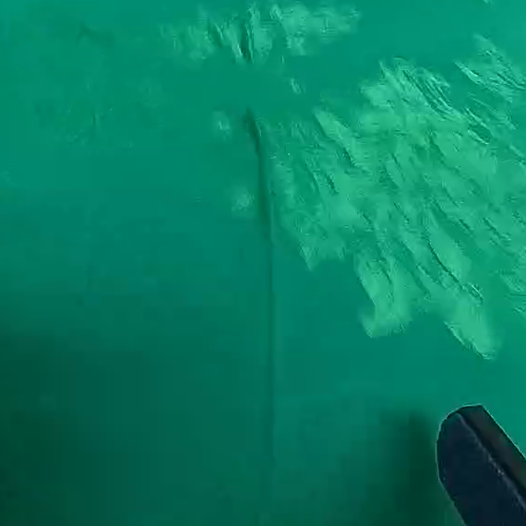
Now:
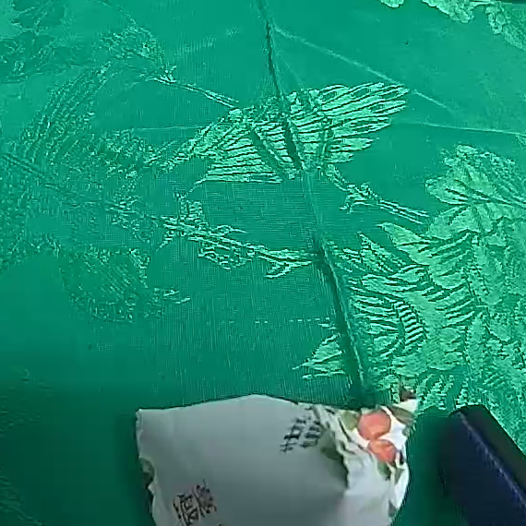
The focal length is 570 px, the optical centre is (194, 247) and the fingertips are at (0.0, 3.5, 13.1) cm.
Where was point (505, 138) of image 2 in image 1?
[452, 78]
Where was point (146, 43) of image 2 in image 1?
out of view
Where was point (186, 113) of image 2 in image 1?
[160, 24]
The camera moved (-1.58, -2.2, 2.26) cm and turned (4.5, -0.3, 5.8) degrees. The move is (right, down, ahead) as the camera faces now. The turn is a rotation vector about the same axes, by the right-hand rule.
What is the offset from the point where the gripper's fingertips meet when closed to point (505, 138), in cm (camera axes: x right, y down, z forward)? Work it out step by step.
Same point in image 1: (452, 78)
Lens distortion: too large to triangulate
Depth by eye ≈ 16.1 cm
Right of the camera ≈ 10.0 cm
Down from the camera ≈ -3.5 cm
From the fingertips = (right, down, depth) − fingertips = (10.0, -3.5, 16.1) − (0.0, 3.5, 13.1) = (10.0, -7.0, 3.0) cm
If I closed now, would that point be between the fingertips? no
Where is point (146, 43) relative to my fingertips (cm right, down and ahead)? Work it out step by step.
Same point in image 1: out of view, so can't triangulate
Depth by eye ≈ 18.7 cm
Right of the camera ≈ -1.7 cm
Down from the camera ≈ -7.0 cm
From the fingertips = (right, down, depth) − fingertips = (-1.7, -7.0, 18.7) − (0.0, 3.5, 13.1) = (-1.7, -10.5, 5.6) cm
If I closed now, would that point be between the fingertips? no
